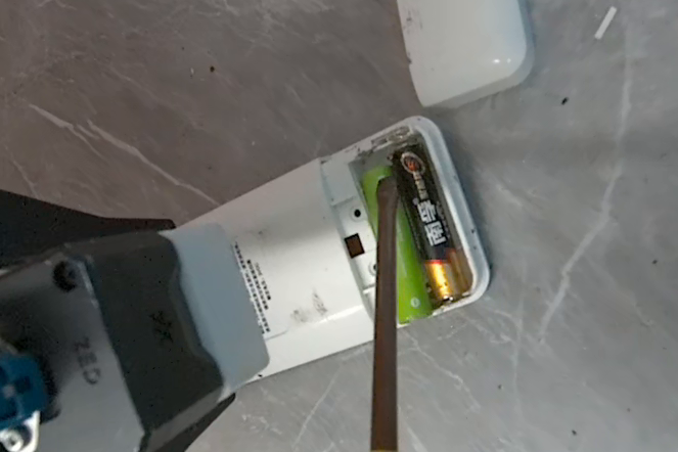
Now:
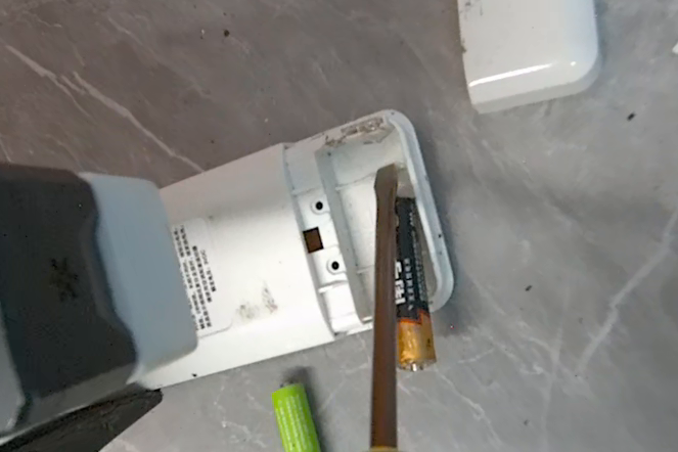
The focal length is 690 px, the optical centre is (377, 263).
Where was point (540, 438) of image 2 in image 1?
[513, 399]
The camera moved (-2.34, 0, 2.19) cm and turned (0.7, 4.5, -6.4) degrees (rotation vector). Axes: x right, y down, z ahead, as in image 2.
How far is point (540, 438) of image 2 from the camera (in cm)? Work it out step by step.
Match in image 1: (513, 399)
Lens distortion: small, but non-square pixels can throw off triangulation
Estimated depth ≈ 18.0 cm
